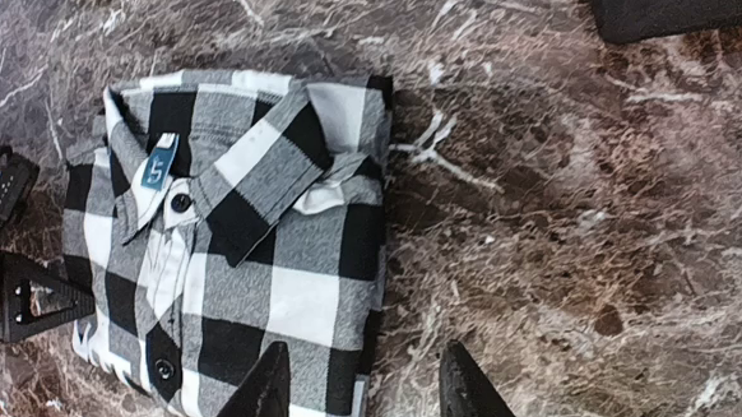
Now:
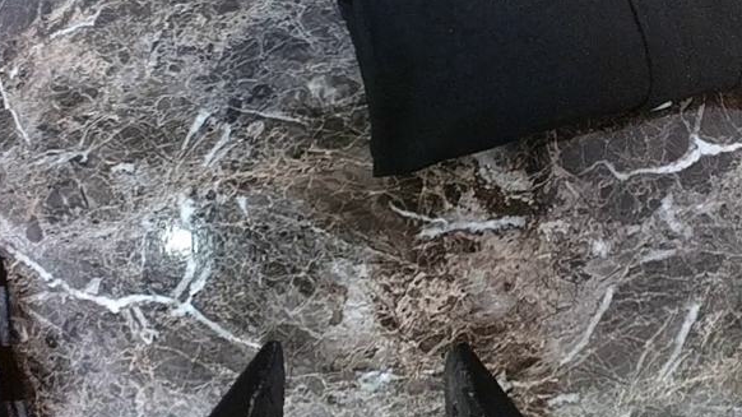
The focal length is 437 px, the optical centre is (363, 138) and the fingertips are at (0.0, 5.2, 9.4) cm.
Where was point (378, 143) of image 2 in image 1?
[607, 19]
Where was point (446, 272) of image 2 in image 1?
[648, 129]
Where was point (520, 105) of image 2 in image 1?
[701, 1]
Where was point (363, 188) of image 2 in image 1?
[586, 61]
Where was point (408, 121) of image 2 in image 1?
[628, 4]
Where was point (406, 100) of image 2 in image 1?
out of view
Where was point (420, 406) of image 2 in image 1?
[626, 244]
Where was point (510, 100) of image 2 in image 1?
out of view
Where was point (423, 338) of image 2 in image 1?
[632, 182]
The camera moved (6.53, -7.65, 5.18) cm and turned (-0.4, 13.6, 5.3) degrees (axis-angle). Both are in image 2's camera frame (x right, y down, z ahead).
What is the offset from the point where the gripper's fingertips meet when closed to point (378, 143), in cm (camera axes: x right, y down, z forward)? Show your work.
Same point in image 1: (607, 19)
Lens distortion: too large to triangulate
Depth by eye ~ 17.3 cm
Right of the camera = (x - centre x) * depth / focal length = (378 - 363) * 17.3 / 437 = 0.6 cm
Down from the camera = (y - centre y) * depth / focal length = (143 - 138) * 17.3 / 437 = 0.2 cm
Offset = (right, down, depth) - fingertips = (0.6, 0.2, 17.3) - (0.0, 5.2, 9.4) = (0.6, -5.0, 7.9) cm
Between the fingers? no
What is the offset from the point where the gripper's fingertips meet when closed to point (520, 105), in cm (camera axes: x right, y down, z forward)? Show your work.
Same point in image 1: (701, 1)
Lens distortion: too large to triangulate
Depth by eye ~ 16.3 cm
Right of the camera ~ 6.2 cm
Down from the camera ~ -1.3 cm
Offset = (right, down, depth) - fingertips = (6.2, -1.3, 16.3) - (0.0, 5.2, 9.4) = (6.2, -6.5, 6.9) cm
Between the fingers? no
